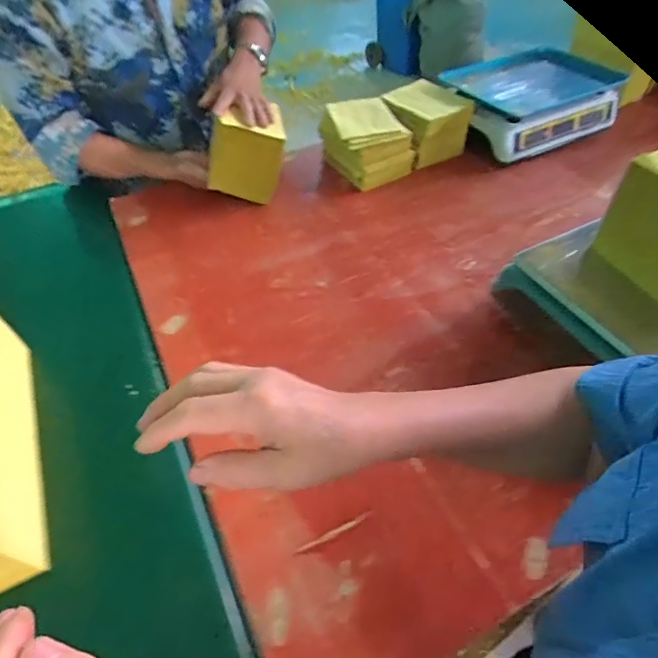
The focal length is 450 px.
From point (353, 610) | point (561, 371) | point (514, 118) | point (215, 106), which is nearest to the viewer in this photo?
point (561, 371)

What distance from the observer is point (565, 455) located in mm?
367

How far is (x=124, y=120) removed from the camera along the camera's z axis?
0.85 m

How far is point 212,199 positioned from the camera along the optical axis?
868mm

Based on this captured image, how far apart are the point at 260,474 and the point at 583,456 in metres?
0.27

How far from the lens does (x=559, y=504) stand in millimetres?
474

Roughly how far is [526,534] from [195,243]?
0.65 meters

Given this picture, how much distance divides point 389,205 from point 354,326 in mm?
312

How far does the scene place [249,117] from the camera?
794mm

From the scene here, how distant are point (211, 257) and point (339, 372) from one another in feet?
1.05

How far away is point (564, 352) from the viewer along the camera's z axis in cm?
62.1

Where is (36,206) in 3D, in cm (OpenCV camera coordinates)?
(-56.3, -23.7, 86.7)

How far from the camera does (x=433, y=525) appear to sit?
1.561 feet

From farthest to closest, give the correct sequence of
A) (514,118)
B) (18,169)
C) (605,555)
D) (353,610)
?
(18,169) → (514,118) → (353,610) → (605,555)

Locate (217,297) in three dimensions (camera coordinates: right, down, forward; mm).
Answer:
(-176, -50, 707)

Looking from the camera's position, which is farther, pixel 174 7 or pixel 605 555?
pixel 174 7

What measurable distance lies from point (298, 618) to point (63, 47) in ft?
2.84

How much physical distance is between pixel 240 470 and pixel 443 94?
0.99 meters

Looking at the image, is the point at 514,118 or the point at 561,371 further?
the point at 514,118

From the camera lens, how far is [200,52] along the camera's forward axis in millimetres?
830

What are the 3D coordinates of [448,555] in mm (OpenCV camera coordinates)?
(122, 230, 461)

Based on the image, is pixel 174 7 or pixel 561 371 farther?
pixel 174 7

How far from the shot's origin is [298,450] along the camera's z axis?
0.27 metres
